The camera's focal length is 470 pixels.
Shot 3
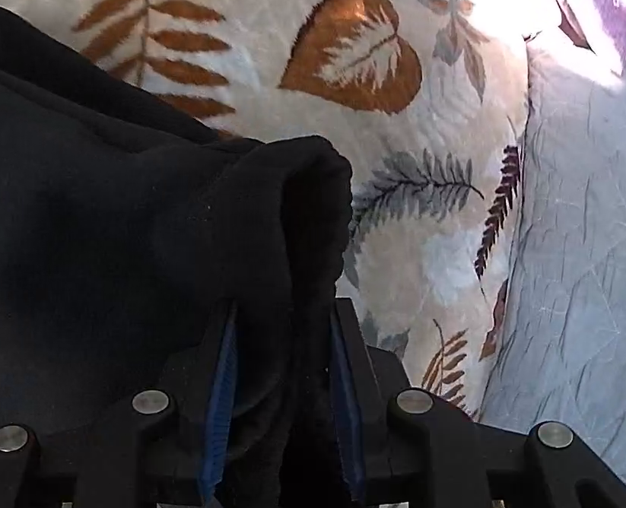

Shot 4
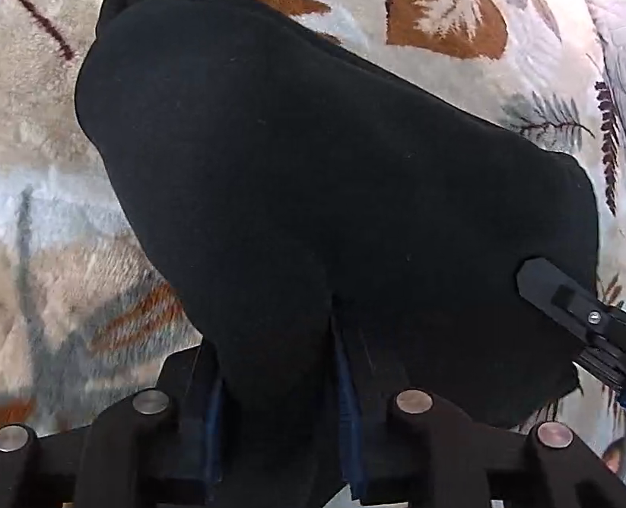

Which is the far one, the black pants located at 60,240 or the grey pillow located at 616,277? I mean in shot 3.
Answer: the grey pillow
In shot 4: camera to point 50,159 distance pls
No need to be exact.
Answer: Around 128 millimeters.
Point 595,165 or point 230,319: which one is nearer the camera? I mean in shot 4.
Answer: Pretty sure it's point 230,319.
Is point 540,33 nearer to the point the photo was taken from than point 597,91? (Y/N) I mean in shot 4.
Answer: Y
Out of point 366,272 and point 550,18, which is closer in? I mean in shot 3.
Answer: Pretty sure it's point 366,272.
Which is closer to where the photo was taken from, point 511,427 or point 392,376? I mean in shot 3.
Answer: Should be point 392,376.
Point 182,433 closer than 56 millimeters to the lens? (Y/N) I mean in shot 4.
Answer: N
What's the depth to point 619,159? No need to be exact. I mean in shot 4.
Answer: 451 millimeters from the camera.
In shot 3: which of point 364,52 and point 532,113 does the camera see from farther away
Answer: That's point 532,113.
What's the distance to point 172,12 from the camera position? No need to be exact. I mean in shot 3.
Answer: It's about 206 millimeters away.
